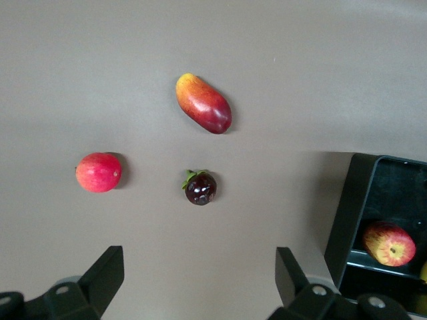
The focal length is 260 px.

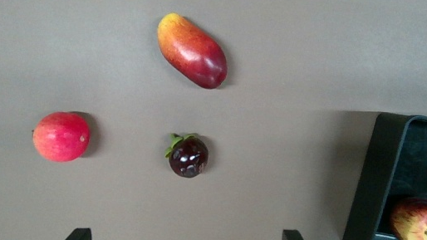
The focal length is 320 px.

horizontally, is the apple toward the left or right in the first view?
right
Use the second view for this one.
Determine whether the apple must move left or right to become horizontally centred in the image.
left
